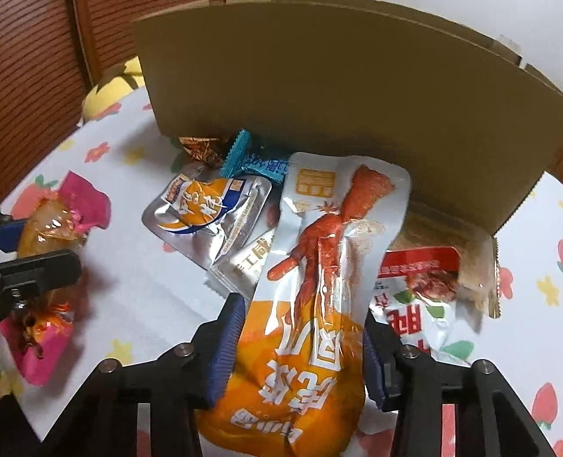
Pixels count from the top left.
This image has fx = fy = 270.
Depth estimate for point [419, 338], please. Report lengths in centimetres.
Roughly 9.9cm from the viewpoint.
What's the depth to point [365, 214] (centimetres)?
12.9cm or so.
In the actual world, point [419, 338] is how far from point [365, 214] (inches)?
About 2.6in apart.
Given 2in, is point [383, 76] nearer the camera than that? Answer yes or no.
No.
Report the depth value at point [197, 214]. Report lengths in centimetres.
The depth is 15.4cm.
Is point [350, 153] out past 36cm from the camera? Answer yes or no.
No.
